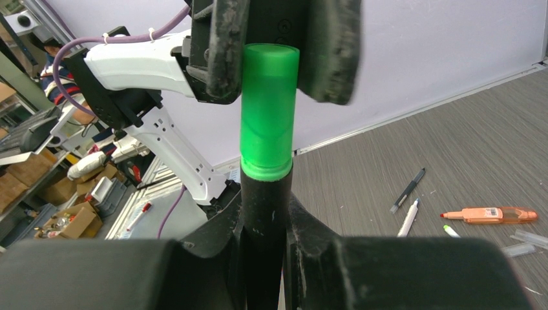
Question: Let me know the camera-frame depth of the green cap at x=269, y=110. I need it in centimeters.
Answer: 7.2

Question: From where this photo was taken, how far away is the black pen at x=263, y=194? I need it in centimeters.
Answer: 8.6

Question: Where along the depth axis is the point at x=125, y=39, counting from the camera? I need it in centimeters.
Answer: 33.3

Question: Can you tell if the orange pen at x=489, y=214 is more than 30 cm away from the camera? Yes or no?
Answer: yes

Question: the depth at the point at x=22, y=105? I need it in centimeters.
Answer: 343.7

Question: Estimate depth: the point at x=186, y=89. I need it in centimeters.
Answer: 29.3

